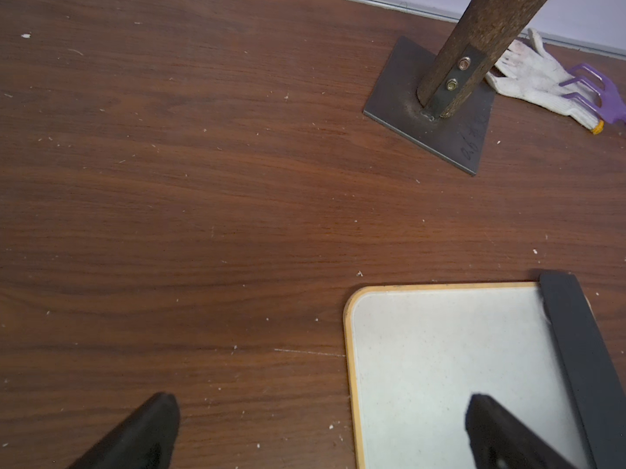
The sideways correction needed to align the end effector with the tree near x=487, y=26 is 0.139 m right.
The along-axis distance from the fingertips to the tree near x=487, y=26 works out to 0.226 m.
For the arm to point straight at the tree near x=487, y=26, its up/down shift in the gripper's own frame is 0.117 m up.
